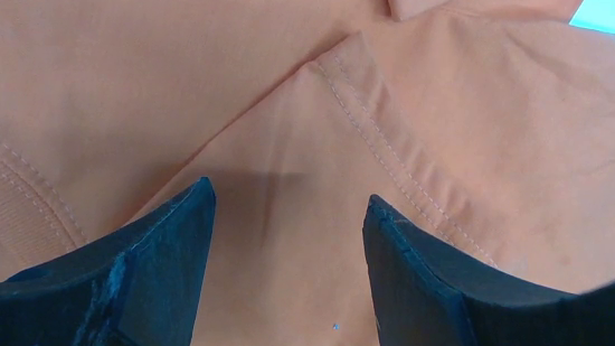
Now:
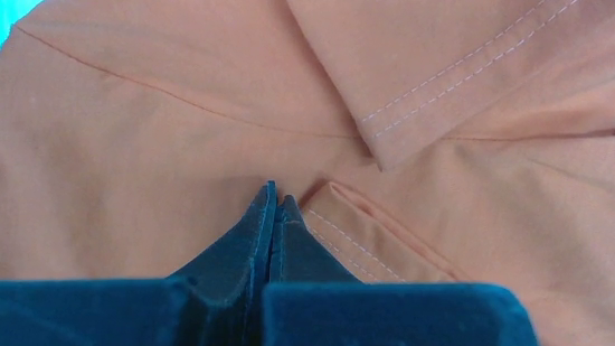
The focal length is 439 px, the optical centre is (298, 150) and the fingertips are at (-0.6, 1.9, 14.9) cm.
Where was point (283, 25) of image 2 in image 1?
out of view
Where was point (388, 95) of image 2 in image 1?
out of view
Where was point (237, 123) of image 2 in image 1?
out of view
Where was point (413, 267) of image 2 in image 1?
[402, 132]
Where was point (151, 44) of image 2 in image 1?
out of view
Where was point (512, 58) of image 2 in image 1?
out of view
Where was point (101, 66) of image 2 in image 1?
out of view
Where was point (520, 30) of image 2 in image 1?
out of view
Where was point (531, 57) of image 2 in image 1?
out of view
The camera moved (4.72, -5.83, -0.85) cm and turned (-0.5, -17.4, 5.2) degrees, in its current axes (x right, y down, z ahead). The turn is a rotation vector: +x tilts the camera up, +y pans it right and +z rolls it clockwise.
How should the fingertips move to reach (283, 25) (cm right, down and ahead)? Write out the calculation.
Same point in image 1: out of view, so can't triangulate
Depth by eye ≈ 13.9 cm
Right of the camera = (x − centre x) × depth / focal length = (283 − 298) × 13.9 / 439 = -0.5 cm
Down from the camera = (y − centre y) × depth / focal length = (25 − 150) × 13.9 / 439 = -4.0 cm
Offset = (right, down, depth) − fingertips = (-0.5, -4.0, 13.9) − (-0.6, 1.9, 14.9) = (0.1, -5.9, -1.0) cm
Between the fingers? no
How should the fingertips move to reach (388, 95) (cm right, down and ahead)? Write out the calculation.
Same point in image 1: out of view, so can't triangulate
Depth by eye ≈ 14.2 cm
Right of the camera = (x − centre x) × depth / focal length = (388 − 298) × 14.2 / 439 = 2.9 cm
Down from the camera = (y − centre y) × depth / focal length = (95 − 150) × 14.2 / 439 = -1.8 cm
Offset = (right, down, depth) − fingertips = (2.9, -1.8, 14.2) − (-0.6, 1.9, 14.9) = (3.5, -3.7, -0.7) cm
Between the fingers? no
